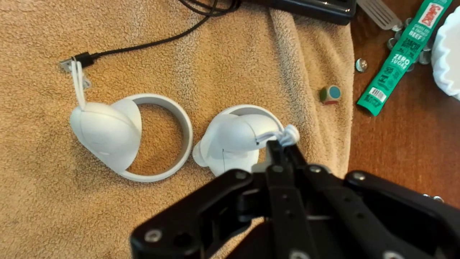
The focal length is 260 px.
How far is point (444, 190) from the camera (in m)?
0.367
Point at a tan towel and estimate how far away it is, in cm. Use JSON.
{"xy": [262, 56], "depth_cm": 33.2}
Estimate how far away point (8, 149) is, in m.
0.263
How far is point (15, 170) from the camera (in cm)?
26.2
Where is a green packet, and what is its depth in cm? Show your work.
Position in the image: (411, 43)
Endpoints: (394, 45), (415, 59)
Span in the image = √((415 − 394)² + (59 − 45)²) = 25 px
True span ≈ 3.3 cm
Depth = focal length × true span ÷ span in the image = 260 × 3.3 ÷ 25 = 34.3 cm
